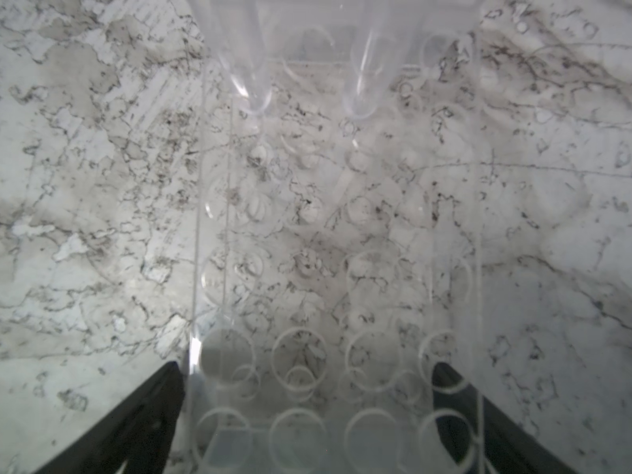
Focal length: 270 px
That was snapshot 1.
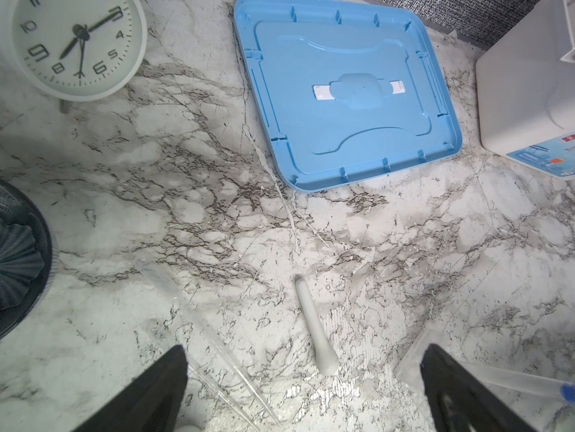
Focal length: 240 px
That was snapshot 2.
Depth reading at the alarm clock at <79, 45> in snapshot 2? 0.204 meters.
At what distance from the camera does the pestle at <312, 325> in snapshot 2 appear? 0.261 meters.
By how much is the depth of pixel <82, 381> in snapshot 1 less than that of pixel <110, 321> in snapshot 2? 0.123 meters.
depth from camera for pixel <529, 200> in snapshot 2 0.445 meters.
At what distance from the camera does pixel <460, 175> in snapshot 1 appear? 0.106 meters.
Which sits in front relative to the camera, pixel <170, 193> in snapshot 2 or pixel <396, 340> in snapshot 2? Pixel <170, 193> in snapshot 2.
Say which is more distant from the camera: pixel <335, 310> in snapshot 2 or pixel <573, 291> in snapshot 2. Pixel <573, 291> in snapshot 2.
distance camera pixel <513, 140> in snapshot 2 0.383 meters.
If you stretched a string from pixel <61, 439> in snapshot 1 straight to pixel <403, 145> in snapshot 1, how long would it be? 0.163 meters.
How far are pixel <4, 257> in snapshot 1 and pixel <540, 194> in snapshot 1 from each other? 0.207 meters.
